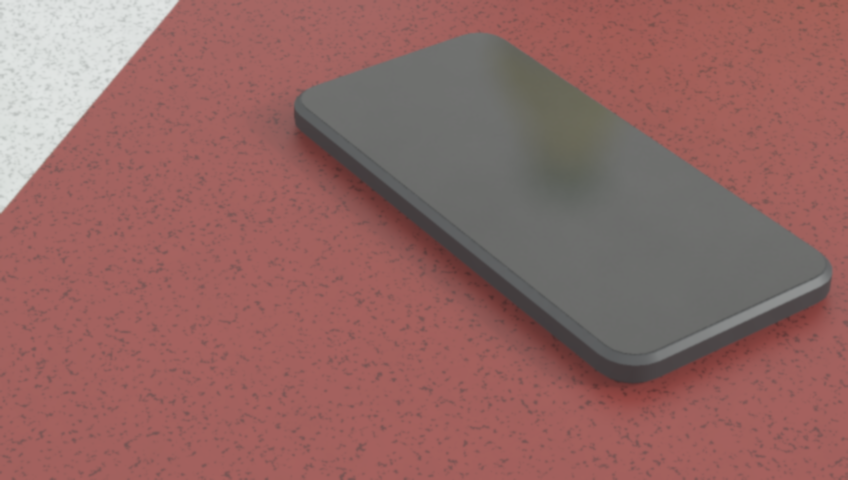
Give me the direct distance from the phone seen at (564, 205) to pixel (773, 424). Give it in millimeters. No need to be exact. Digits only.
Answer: 86
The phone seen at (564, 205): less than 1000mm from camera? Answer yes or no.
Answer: Yes
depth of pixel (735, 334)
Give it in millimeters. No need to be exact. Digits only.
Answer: 482
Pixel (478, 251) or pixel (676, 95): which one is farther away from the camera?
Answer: pixel (676, 95)
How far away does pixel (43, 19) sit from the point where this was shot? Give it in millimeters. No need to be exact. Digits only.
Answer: 2213
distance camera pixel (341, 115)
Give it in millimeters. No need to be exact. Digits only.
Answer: 551
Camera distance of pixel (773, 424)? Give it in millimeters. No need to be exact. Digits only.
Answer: 462
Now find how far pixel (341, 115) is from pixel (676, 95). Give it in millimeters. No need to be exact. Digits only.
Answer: 97
